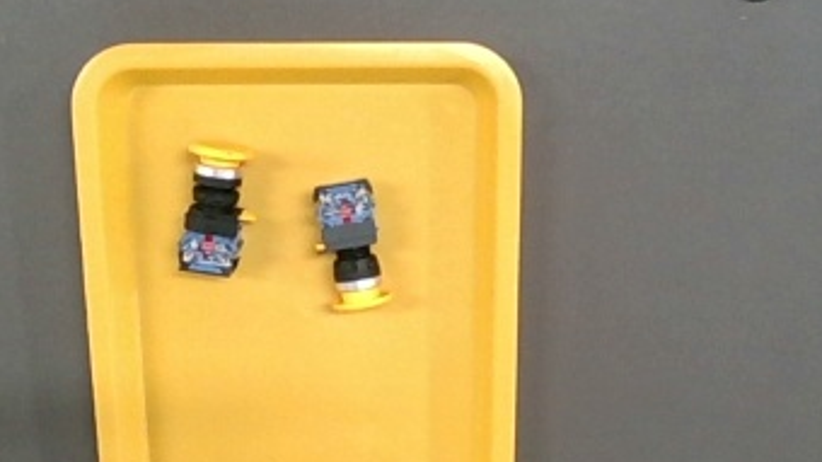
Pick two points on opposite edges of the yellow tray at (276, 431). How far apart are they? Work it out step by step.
Real size ≈ 26.6 cm
Opposite edges: (88, 305), (516, 305)
Size in the image = 516 - 88 = 428 px
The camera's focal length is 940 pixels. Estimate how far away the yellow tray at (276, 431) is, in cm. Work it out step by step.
Depth = focal length · real size / size in the image = 940 · 26.6 / 428 = 58.4 cm
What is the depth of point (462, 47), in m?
0.551
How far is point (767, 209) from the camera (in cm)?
60.5
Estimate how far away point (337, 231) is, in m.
0.566
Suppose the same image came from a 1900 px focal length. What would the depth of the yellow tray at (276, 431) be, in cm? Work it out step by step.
Depth = focal length · real size / size in the image = 1900 · 26.6 / 428 = 118.1 cm
